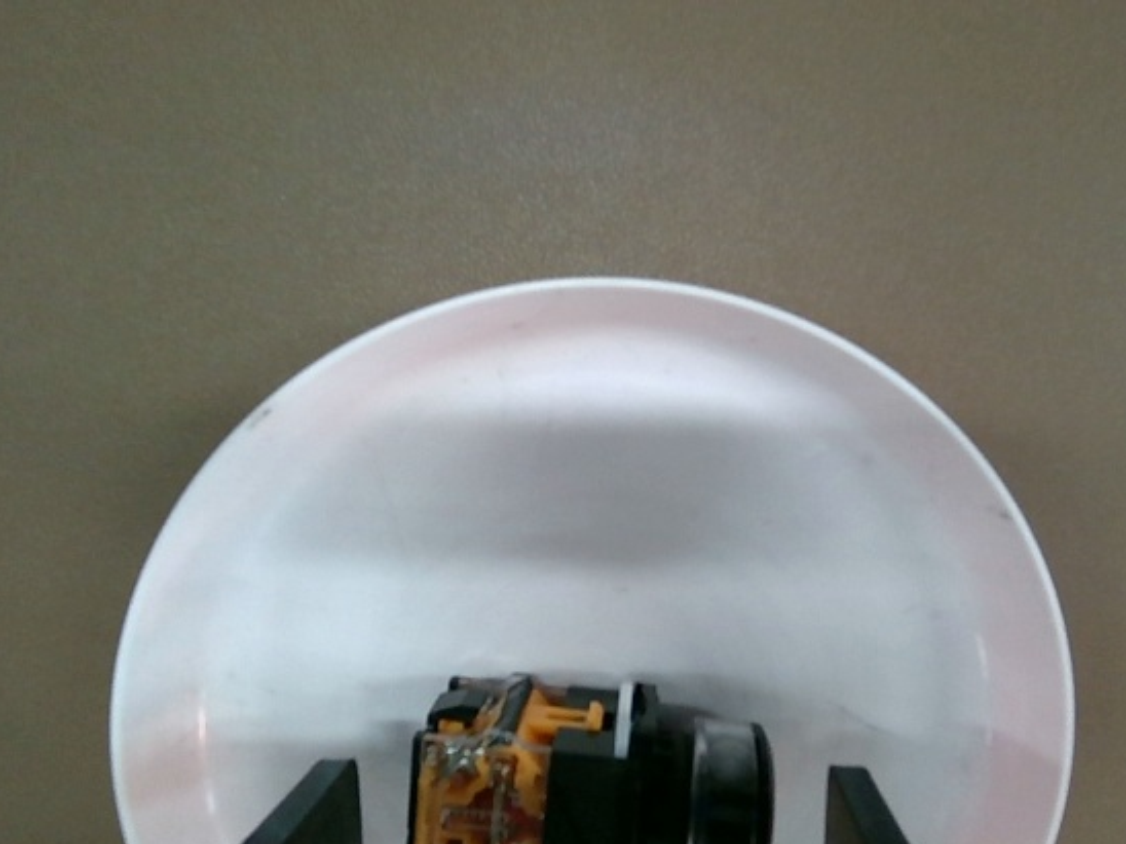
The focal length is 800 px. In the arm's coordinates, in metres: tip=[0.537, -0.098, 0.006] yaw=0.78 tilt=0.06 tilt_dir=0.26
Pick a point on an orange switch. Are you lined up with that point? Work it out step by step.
Orange switch: pixel (586, 791)
Where the gripper would land: (599, 785)
Gap right in the image ≈ -0.002 m
Gap up in the image ≈ 0.009 m
Image right, in the arm's axes = (cos(yaw), sin(yaw)) = (cos(0.78), sin(0.78)) = (0.711, 0.703)
Image up, in the arm's axes = (-sin(yaw), cos(yaw)) = (-0.703, 0.711)
Move = gap right × image right + gap up × image up = -0.002 × (0.711, 0.703) + 0.009 × (-0.703, 0.711) = (-0.008, 0.005) m
Goal = tip + move = (0.537, -0.098) + (-0.008, 0.005) = (0.529, -0.093) m
Distance to move = √((-0.008)² + 0.005²) = 0.009 m
Lined up (within 0.02 m)? 0.009 < 0.02, so yes
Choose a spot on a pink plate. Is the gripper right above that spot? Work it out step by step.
Pink plate: pixel (607, 432)
Where the gripper would land: (599, 785)
Gap right in the image ≈ 0.003 m
Gap up in the image ≈ 0.073 m
Image right, in the arm's axes = (cos(yaw), sin(yaw)) = (cos(0.78), sin(0.78)) = (0.711, 0.703)
Image up, in the arm's axes = (-sin(yaw), cos(yaw)) = (-0.703, 0.711)
Move = gap right × image right + gap up × image up = 0.003 × (0.711, 0.703) + 0.073 × (-0.703, 0.711) = (-0.049, 0.054) m
Goal = tip + move = (0.537, -0.098) + (-0.049, 0.054) = (0.488, -0.044) m
Distance to move = √((-0.049)² + 0.054²) = 0.073 m
Lined up (within 0.02 m)? 0.073 ≥ 0.02, so no
